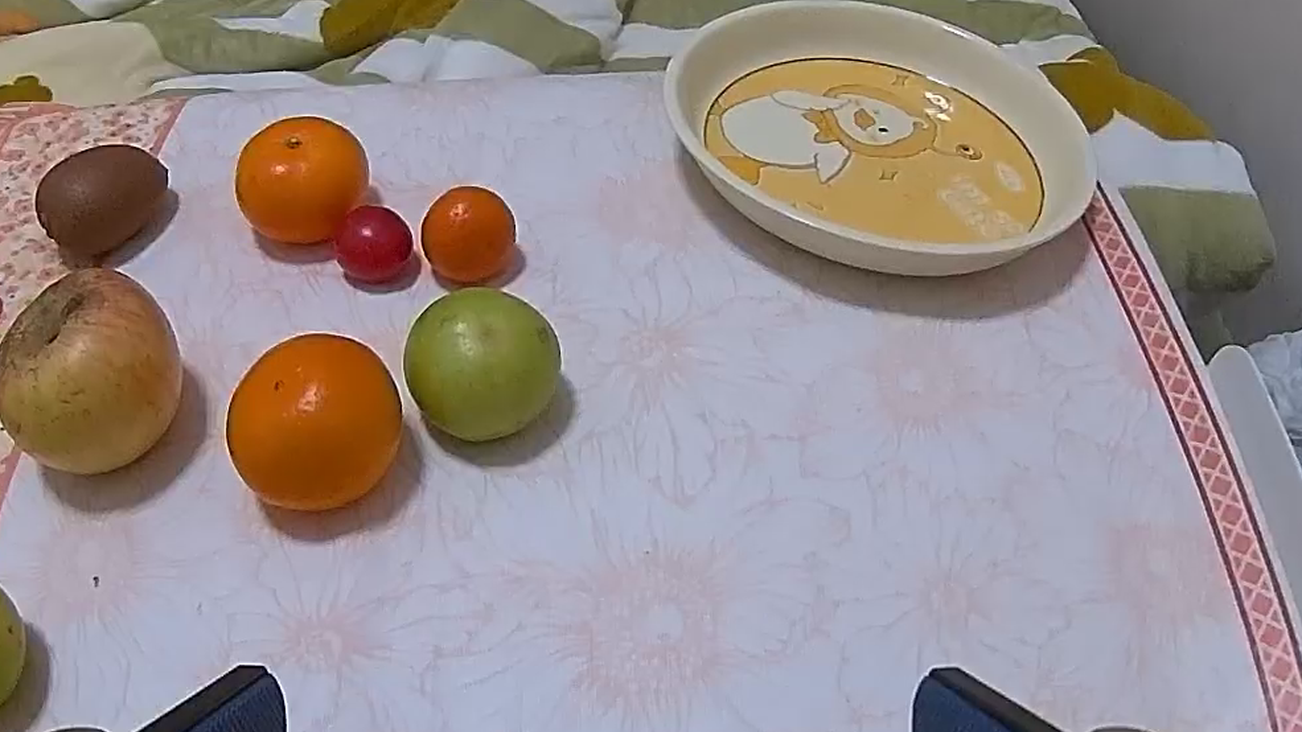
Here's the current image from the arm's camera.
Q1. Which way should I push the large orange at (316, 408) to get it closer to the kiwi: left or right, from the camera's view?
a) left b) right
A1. a

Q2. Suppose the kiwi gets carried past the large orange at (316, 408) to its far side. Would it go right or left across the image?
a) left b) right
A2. b

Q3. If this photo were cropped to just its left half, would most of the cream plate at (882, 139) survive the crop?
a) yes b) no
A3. b

